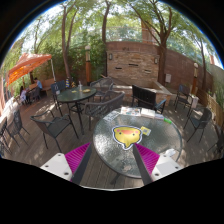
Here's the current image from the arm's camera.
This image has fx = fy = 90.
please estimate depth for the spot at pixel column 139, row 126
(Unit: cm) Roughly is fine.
~74 centimeters.

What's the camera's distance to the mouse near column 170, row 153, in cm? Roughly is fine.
~45 centimeters.

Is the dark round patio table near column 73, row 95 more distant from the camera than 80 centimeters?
Yep.

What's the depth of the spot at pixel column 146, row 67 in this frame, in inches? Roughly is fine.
~143 inches.

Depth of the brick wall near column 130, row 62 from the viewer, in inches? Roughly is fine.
~145 inches.

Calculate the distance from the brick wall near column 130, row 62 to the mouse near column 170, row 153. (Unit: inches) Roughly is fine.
~166 inches.

